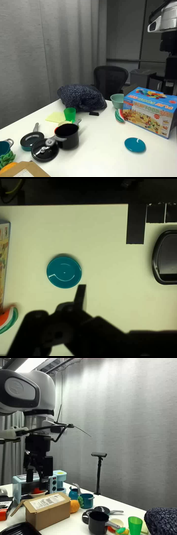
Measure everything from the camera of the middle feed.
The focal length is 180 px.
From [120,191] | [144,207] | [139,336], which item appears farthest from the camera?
[120,191]

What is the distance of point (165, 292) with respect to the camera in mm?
541

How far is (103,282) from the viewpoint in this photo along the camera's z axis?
53.6cm

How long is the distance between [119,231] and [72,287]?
21.3 cm

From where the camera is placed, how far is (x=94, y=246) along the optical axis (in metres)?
0.51

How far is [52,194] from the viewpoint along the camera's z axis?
1199 millimetres

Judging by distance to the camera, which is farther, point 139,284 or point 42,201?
point 42,201

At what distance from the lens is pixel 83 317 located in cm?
10.4

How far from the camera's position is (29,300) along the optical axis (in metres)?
0.56

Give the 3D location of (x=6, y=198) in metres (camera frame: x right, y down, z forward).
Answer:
(-0.511, -0.430, 1.161)

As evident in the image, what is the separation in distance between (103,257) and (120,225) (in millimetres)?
100

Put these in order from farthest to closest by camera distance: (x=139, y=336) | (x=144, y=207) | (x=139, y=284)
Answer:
(x=139, y=284)
(x=144, y=207)
(x=139, y=336)

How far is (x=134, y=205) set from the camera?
470 mm

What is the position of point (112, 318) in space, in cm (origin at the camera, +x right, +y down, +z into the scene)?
(7.6, 16.3, 57.3)

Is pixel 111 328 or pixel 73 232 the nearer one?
pixel 111 328

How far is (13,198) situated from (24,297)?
0.87 metres

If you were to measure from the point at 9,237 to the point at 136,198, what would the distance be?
3.101 feet

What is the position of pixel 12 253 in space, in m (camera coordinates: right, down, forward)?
(-0.212, -0.038, 0.523)

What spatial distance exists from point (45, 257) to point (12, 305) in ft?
0.62

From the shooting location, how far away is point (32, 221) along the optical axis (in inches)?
19.48

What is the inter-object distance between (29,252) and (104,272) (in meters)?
0.22

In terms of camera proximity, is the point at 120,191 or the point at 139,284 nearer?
the point at 139,284

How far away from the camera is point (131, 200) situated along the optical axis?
1.19 meters
